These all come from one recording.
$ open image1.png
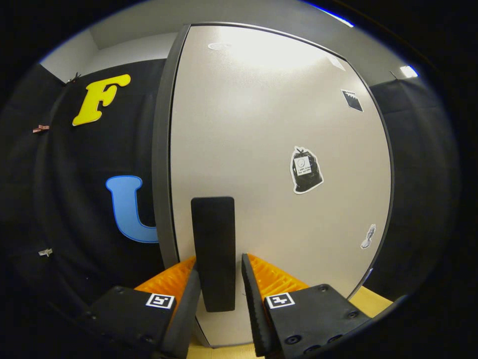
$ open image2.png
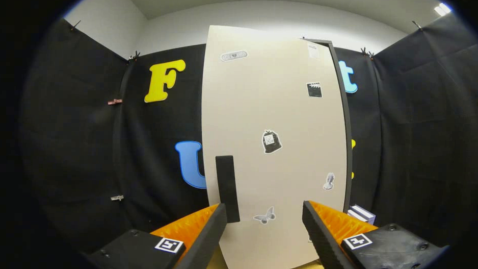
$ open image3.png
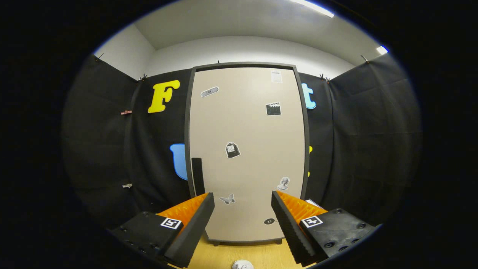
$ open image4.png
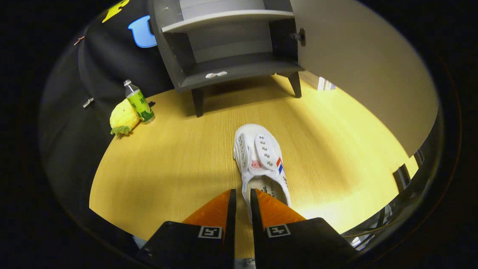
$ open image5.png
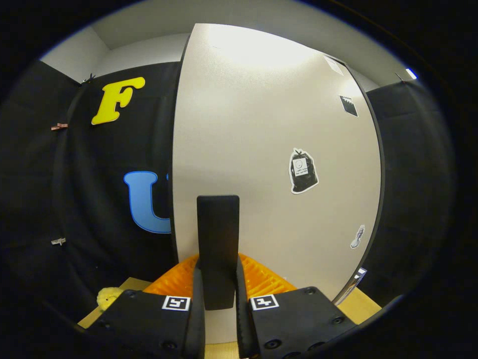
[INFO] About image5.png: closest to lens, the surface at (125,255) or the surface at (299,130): The surface at (299,130)
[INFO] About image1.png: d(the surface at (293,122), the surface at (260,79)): 7cm
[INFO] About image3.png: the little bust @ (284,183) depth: 33cm
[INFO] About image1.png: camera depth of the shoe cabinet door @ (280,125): 16cm
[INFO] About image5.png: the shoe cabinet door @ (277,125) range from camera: 18cm
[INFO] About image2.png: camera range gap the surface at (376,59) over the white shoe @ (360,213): 33cm
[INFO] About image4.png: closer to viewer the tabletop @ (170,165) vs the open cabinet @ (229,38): The tabletop
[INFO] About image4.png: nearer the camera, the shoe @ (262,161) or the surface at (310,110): The shoe @ (262,161)
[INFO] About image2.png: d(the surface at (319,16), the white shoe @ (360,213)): 151cm
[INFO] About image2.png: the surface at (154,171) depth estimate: 78cm
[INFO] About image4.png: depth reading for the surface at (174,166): 29cm
